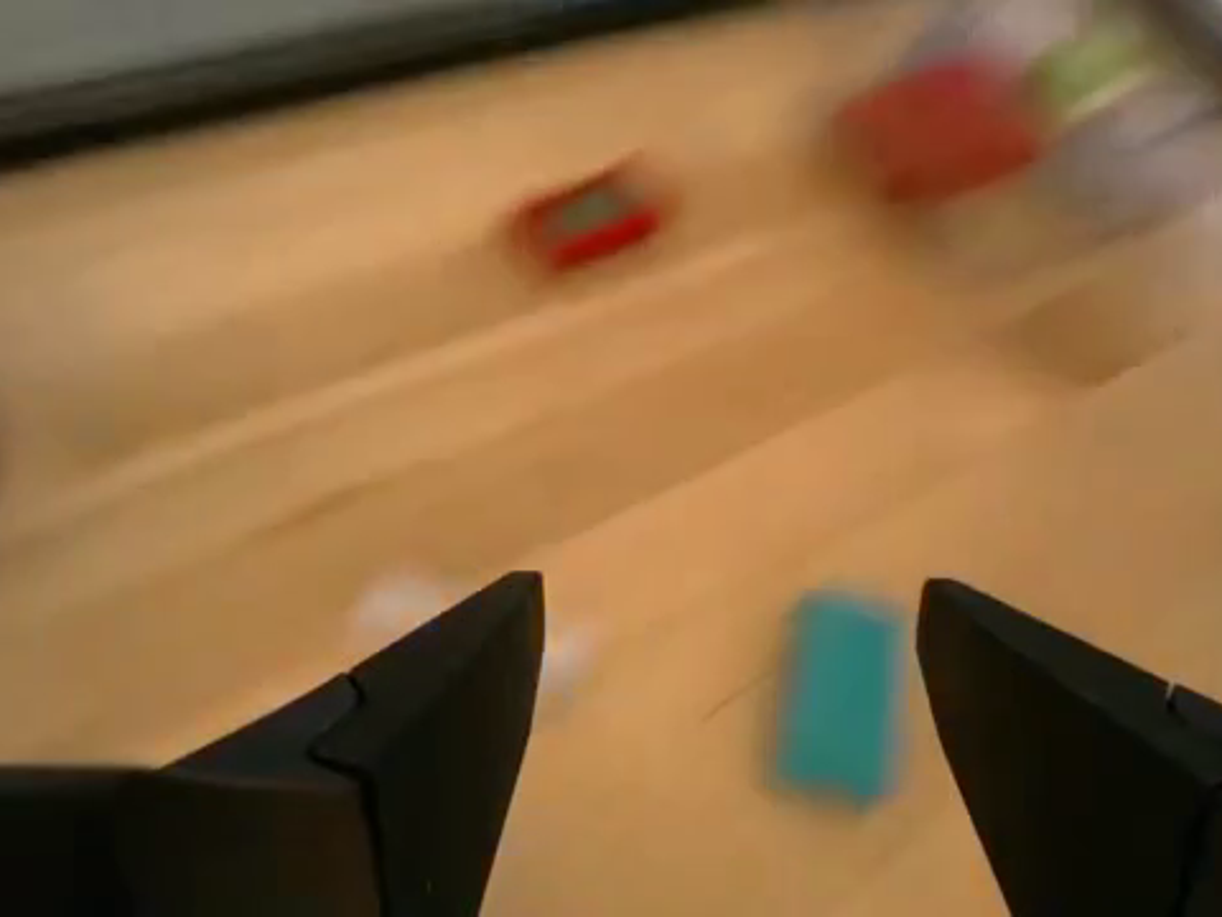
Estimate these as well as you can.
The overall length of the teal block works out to sixty-five millimetres.
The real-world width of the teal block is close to forty millimetres.
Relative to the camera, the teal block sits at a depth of two hundred sixty-three millimetres.
